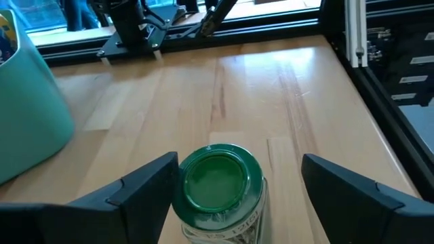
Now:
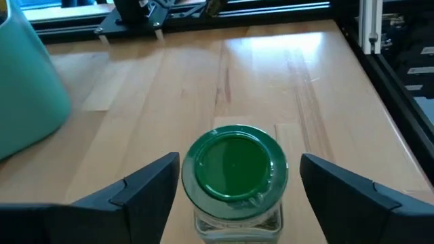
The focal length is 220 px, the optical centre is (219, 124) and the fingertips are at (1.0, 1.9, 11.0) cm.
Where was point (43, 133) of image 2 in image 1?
[48, 153]
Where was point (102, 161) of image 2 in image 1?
[104, 178]
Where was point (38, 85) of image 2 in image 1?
[43, 107]
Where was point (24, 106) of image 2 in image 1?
[30, 128]
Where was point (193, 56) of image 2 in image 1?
[190, 75]
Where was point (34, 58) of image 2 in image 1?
[41, 83]
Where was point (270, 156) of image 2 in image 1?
[248, 172]
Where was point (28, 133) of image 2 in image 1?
[33, 153]
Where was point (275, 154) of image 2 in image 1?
[252, 170]
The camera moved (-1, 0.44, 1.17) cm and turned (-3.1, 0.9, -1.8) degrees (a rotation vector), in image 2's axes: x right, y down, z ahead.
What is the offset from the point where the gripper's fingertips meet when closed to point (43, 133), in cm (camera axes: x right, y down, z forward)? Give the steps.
Same point in image 1: (48, 153)
Lens distortion: small
Without the rotation = (48, 153) rotated by (3.1, -0.9, 1.8) degrees = (43, 136)
Shift in y = 136 - 133 = 3 px, too small to triangulate
Estimated depth ≈ 25.5 cm
Right of the camera ≈ -20.7 cm
Down from the camera ≈ 1.1 cm
Offset = (right, down, depth) - fingertips = (-20.7, 1.1, 25.5) - (1.0, 1.9, 11.0) = (-21.7, -0.8, 14.5) cm
Would the fingertips close on that exact spot? no
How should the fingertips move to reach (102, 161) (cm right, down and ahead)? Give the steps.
Same point in image 1: (104, 178)
Lens distortion: small
Without the rotation = (104, 178) rotated by (3.1, -0.9, 1.8) degrees = (99, 162)
Shift in x = 99 - 102 = -3 px, too small to triangulate
Estimated depth ≈ 23.4 cm
Right of the camera = (x - centre x) · depth / focal length = (102 - 219) · 23.4 / 220 = -12.4 cm
Down from the camera = (y - centre y) · depth / focal length = (161 - 124) · 23.4 / 220 = 3.9 cm
Offset = (right, down, depth) - fingertips = (-12.4, 3.9, 23.4) - (1.0, 1.9, 11.0) = (-13.4, 2.0, 12.4) cm
Would the fingertips close on that exact spot? no
